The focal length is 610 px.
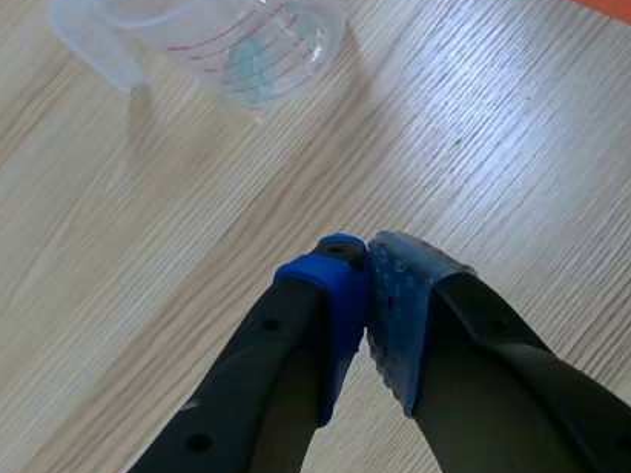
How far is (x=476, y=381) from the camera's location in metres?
0.086

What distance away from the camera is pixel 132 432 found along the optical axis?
26.6 cm

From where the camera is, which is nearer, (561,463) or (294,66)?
(561,463)

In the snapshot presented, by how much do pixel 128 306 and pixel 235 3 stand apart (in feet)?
0.493

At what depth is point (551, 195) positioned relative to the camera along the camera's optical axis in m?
0.230

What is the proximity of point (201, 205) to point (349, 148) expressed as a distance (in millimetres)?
77

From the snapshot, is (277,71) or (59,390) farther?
(59,390)

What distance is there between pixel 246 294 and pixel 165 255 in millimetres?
51

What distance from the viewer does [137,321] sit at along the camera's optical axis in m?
0.285

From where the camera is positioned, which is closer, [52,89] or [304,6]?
[304,6]

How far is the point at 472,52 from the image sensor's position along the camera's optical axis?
0.264 metres

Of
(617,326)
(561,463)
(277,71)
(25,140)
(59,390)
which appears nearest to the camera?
(561,463)

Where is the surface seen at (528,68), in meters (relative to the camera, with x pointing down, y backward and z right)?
(-0.071, -0.251, 0.089)

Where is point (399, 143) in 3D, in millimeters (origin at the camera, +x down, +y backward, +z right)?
(-41, -263, 37)

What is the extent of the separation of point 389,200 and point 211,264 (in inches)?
3.44

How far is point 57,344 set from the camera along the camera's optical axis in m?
0.299

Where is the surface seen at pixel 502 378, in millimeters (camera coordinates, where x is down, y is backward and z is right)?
(19, -79, 25)

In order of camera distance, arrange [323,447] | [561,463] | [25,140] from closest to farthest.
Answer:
[561,463] → [323,447] → [25,140]

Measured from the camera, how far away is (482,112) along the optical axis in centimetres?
25.3

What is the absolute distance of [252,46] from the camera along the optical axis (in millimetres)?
245

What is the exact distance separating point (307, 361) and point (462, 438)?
1.04 inches

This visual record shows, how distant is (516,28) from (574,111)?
49 millimetres

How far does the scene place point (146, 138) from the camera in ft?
1.057
